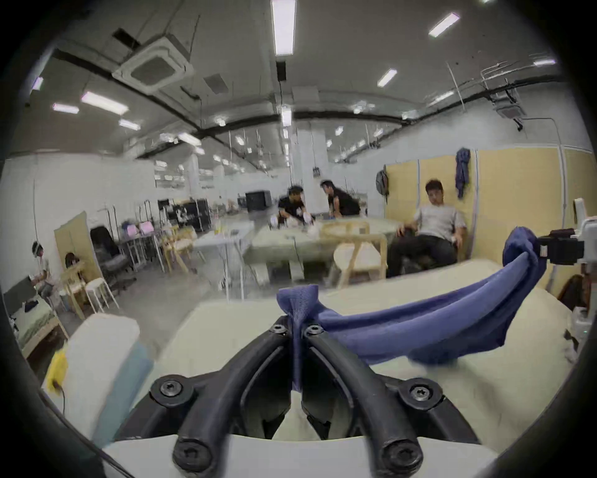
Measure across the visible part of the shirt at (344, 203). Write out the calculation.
Actual span: about 60.7 cm
Edge pixels: (328, 195), (359, 211)
Span in pixels = sqrt((359 - 328)^2 + (211 - 195)^2) = 35 px
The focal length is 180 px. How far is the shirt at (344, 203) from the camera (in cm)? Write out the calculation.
Distance = focal length * actual span / span in pixels = 180 * 60.7 / 35 = 312.2 cm
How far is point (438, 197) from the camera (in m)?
1.42
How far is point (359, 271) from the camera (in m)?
1.17
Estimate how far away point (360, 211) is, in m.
2.98
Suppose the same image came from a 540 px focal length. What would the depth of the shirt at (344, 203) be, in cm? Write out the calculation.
Distance = focal length * actual span / span in pixels = 540 * 60.7 / 35 = 936.5 cm
